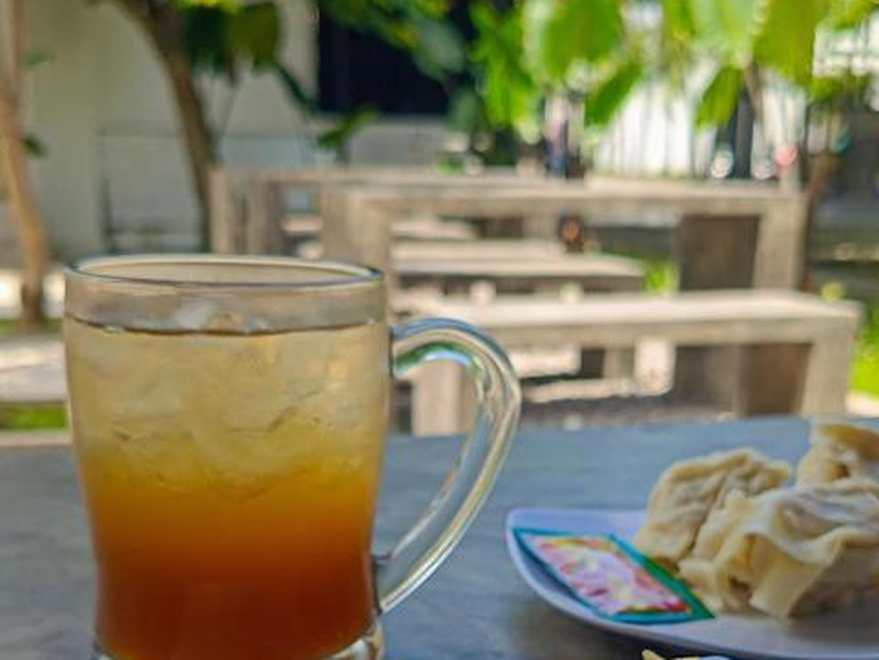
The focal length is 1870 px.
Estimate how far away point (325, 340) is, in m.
0.457
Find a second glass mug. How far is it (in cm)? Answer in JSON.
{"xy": [252, 471], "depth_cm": 46.0}
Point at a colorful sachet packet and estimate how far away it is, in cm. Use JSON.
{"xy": [613, 578], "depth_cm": 54.3}
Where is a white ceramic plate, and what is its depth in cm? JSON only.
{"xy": [828, 637], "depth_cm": 51.6}
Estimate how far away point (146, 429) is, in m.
0.459
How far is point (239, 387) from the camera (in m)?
0.454
